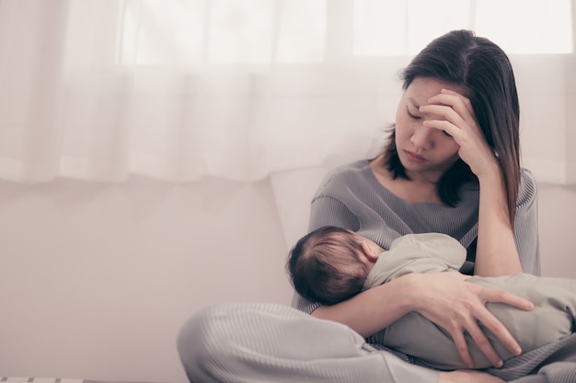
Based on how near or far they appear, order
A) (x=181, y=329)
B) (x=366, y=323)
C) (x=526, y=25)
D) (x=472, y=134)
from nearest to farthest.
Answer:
(x=181, y=329), (x=366, y=323), (x=472, y=134), (x=526, y=25)

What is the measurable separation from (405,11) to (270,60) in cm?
39

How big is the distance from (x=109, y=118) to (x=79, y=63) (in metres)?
0.17

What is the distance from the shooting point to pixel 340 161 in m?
1.71

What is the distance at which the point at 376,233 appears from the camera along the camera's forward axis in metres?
1.41

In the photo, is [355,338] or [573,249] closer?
[355,338]

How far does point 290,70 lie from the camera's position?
5.65ft

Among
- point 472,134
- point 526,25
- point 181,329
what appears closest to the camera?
point 181,329

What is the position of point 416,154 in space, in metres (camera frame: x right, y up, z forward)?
(0.28, 0.08, 1.41)

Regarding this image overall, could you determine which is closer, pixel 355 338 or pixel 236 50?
pixel 355 338

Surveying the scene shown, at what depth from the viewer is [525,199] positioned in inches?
58.0

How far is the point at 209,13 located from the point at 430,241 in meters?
0.89

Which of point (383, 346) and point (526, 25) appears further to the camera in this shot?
point (526, 25)

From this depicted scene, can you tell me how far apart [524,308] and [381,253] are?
0.30 meters

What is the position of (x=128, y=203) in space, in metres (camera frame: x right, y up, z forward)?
(-0.44, -0.03, 1.75)

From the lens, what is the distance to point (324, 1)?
1.72 meters

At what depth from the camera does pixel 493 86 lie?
1.38m

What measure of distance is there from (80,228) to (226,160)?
0.45 meters

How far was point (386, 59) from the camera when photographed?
172cm

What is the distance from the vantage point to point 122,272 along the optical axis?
174cm

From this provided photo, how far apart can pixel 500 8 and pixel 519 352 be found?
40.2 inches

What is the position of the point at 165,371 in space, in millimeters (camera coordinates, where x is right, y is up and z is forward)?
(-329, -482, 1698)

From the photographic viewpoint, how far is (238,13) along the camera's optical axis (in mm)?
1728
